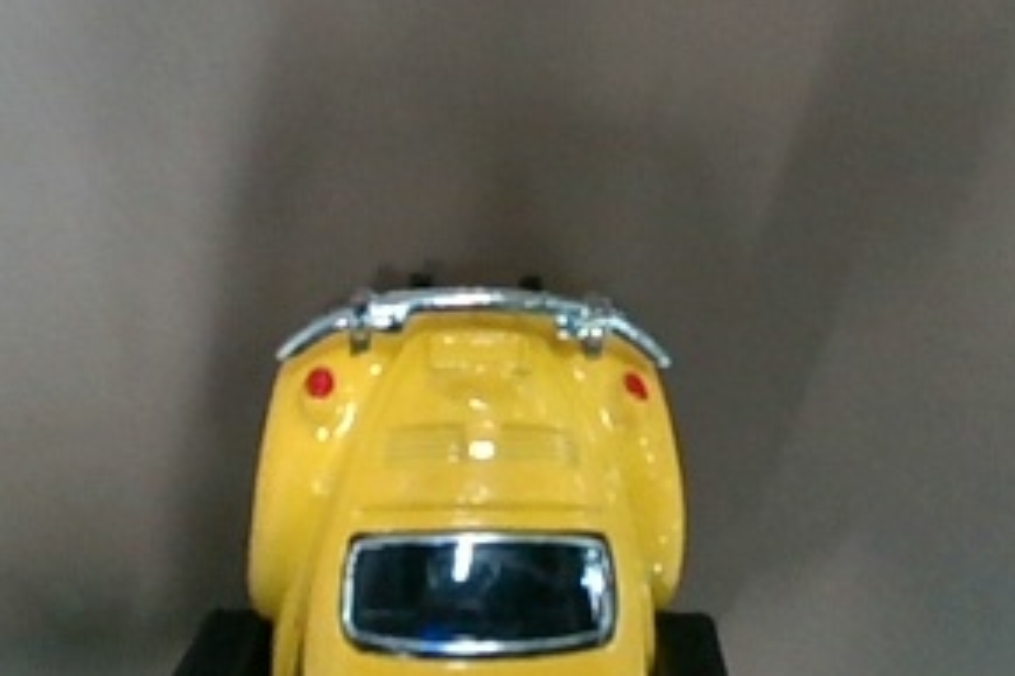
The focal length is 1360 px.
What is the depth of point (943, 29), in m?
0.161
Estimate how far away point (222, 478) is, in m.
0.159
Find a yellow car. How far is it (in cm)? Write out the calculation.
Position in the image: (467, 502)
Opposite edges: (273, 642), (651, 648)
Apparent size = √((651 - 273)² + (648 - 642)²) = 378 px
Real size ≈ 3.7 cm
Depth = focal length · real size / apparent size = 1360 · 3.7 / 378 = 13.3 cm
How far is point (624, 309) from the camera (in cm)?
16.3
